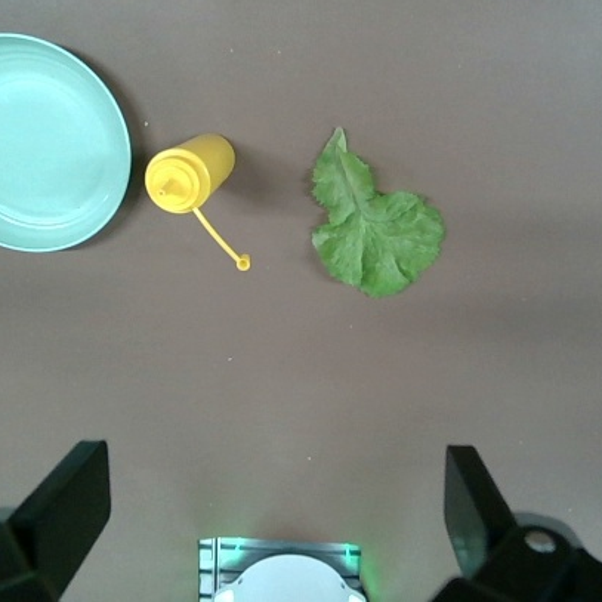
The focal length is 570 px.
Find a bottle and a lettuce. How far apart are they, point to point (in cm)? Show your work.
Bottle: pixel (187, 176), depth: about 39.8 cm
Lettuce: pixel (373, 224), depth: about 55.7 cm
Offset in the image plane: about 14.7 cm
Depth offset = 55.7 - 39.8 = 15.9 cm
Straight-line distance = sqrt(offset in the image plane^2 + depth offset^2) = sqrt(14.7^2 + 15.9^2) = 21.7 cm
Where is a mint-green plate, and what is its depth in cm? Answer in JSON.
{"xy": [21, 139], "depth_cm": 53.7}
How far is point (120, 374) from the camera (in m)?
0.62
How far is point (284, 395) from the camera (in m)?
0.62
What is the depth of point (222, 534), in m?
0.68
